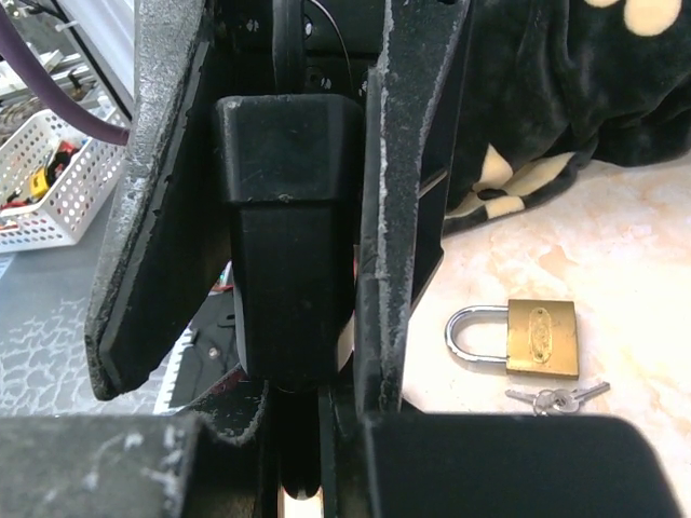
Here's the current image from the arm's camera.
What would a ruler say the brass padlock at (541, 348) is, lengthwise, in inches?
~3.9 in

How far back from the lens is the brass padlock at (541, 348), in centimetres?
~35.6 cm

